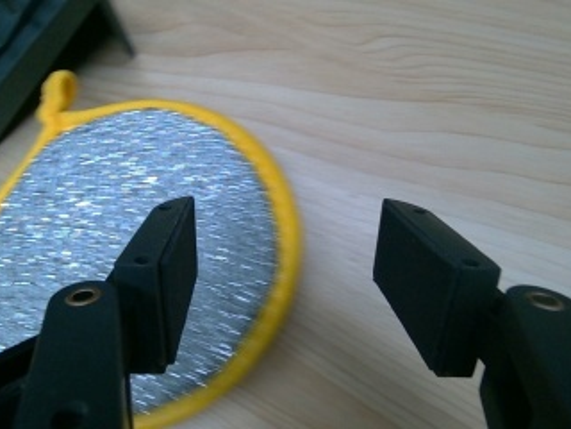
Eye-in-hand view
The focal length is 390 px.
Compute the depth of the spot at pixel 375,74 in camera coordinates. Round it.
0.18 m

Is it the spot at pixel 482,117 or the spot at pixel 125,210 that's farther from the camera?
the spot at pixel 482,117

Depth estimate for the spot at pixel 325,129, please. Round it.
0.17 m

